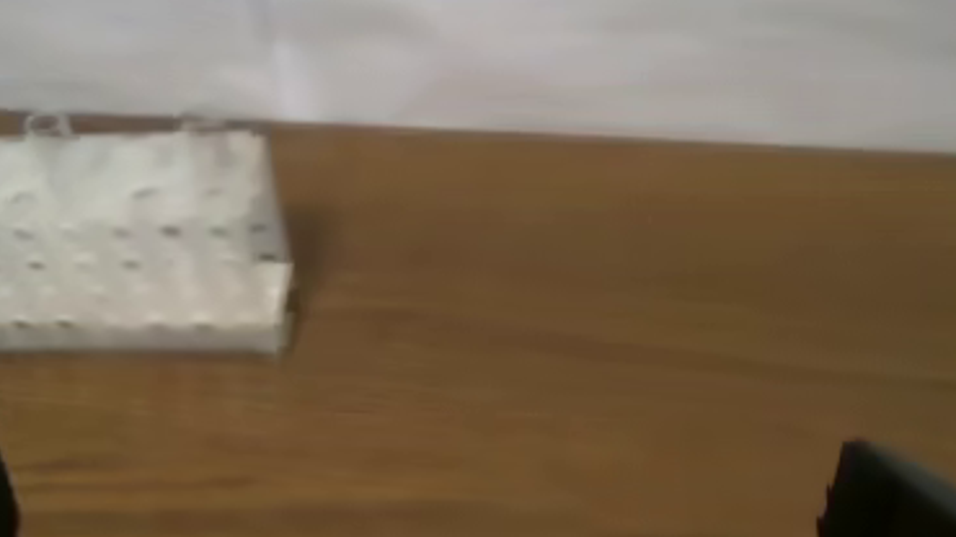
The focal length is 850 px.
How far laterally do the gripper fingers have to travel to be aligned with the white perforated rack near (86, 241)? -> left by 165 millimeters
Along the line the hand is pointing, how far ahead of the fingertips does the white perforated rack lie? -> 234 millimeters
